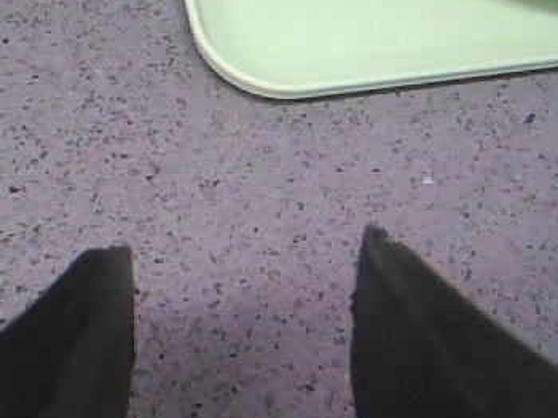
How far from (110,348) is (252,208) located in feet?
0.549

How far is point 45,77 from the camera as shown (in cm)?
27.6

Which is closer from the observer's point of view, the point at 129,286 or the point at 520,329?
the point at 129,286

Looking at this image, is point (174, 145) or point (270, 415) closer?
point (270, 415)

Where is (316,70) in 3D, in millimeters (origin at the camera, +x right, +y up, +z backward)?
(14, 53, -296)

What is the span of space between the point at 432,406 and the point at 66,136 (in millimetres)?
206

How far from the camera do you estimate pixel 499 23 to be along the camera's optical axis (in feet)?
1.061

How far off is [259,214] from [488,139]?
0.096 metres

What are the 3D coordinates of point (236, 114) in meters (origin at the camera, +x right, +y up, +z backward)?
(-0.015, 0.035, -0.285)

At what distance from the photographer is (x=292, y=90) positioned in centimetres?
27.7

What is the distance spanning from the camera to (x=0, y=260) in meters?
0.246

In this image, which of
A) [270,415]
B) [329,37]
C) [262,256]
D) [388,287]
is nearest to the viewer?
[388,287]

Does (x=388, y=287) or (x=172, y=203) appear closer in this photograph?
(x=388, y=287)

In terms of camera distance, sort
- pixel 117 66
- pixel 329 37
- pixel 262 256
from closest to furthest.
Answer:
pixel 262 256, pixel 117 66, pixel 329 37

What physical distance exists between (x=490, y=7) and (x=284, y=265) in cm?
14.9

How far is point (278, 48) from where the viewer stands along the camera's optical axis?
298 millimetres

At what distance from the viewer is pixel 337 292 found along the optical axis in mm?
263

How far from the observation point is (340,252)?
0.270 metres

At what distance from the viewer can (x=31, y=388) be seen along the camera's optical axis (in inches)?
3.11

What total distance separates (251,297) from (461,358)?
174 mm

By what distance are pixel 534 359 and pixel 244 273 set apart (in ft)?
0.583

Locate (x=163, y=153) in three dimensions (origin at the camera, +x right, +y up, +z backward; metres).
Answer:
(-0.041, 0.019, -0.273)

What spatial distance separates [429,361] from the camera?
90 millimetres
